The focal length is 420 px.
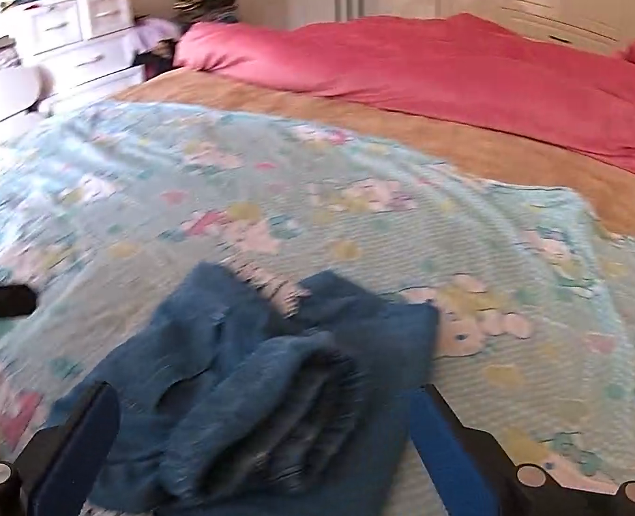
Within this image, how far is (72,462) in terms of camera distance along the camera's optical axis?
0.07 metres

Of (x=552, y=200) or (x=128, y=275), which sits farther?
(x=552, y=200)

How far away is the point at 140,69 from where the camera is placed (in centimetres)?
167.7

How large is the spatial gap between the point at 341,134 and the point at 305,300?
390 millimetres

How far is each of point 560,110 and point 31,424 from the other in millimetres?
897

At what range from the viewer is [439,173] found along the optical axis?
0.52 m

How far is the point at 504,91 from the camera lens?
2.288 ft

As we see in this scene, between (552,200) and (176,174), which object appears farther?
(176,174)

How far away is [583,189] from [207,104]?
2.244 feet

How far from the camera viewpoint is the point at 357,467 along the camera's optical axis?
20.5 centimetres

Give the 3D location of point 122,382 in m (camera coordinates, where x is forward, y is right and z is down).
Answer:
(0.221, -0.114, 0.074)

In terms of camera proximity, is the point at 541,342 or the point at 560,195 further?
the point at 560,195

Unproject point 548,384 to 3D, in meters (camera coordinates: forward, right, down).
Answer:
(0.265, 0.173, 0.089)

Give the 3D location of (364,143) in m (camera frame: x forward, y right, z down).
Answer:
(0.599, 0.071, -0.168)

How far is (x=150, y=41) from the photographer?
166.4cm

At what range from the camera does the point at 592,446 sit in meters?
0.22

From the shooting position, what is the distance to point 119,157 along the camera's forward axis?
1.856ft

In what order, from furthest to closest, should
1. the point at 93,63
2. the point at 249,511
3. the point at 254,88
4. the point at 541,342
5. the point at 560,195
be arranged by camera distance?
the point at 93,63 → the point at 254,88 → the point at 560,195 → the point at 541,342 → the point at 249,511

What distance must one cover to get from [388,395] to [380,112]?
620mm

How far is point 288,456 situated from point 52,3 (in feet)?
5.78

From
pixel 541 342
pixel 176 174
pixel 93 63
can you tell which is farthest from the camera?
pixel 93 63

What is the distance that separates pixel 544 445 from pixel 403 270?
0.20 metres

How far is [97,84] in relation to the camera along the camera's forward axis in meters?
1.51
